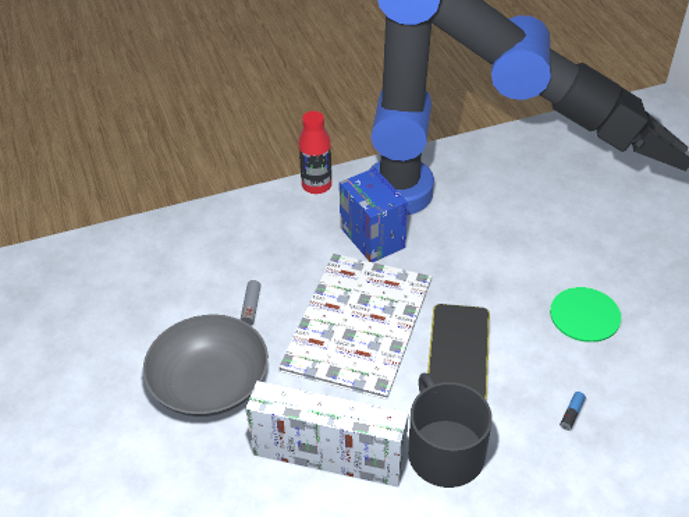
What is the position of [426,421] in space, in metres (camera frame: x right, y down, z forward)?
(0.096, 0.190, 1.074)

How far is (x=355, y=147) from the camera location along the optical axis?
8.024 feet

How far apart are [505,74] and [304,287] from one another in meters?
0.382

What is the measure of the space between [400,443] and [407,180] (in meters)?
0.461

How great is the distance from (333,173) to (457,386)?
1.571 feet

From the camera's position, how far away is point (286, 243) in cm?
129.9

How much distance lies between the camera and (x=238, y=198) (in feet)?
4.479

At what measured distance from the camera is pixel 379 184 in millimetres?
1248

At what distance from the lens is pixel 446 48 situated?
2756 millimetres

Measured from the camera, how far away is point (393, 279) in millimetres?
1235

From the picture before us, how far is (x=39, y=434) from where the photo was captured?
3.572ft

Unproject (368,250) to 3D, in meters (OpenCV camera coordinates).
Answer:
(0.032, -0.011, 1.257)

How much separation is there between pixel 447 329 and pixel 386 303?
0.292 feet

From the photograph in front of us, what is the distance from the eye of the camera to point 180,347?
1155mm

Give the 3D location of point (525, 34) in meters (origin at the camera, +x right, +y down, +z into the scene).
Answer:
(0.231, -0.286, 1.183)

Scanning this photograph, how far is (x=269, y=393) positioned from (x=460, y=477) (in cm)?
22.9

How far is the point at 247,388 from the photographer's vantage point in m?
1.116
